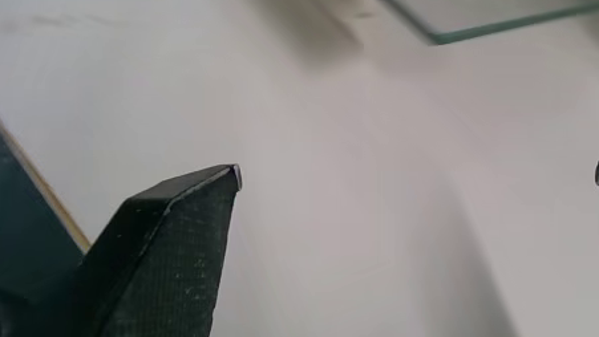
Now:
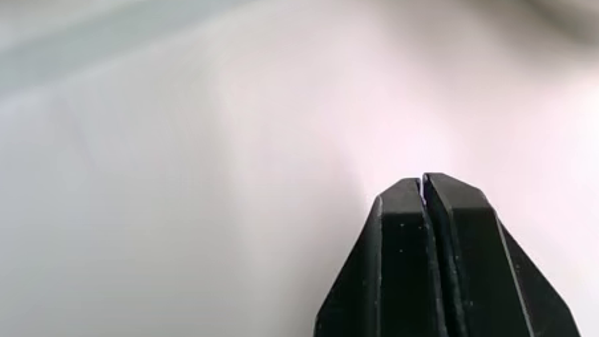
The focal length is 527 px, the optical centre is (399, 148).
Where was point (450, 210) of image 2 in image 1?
on the gripper
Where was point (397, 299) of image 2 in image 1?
on the gripper
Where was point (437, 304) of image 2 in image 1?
on the gripper
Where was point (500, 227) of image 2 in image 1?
on the gripper
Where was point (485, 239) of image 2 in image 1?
on the gripper
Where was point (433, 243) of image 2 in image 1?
on the gripper
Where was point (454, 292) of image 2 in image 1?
on the gripper
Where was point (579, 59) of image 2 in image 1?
out of view
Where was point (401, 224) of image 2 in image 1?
on the gripper
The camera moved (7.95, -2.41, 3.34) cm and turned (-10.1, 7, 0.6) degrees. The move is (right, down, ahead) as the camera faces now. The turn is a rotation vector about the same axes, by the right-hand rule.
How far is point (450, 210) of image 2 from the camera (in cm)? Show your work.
In image 1: it moves with the camera, so can't triangulate
Depth by eye ≈ 7.4 cm
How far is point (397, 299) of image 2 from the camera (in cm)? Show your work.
In image 1: it moves with the camera, so can't triangulate
Depth by eye ≈ 6.2 cm
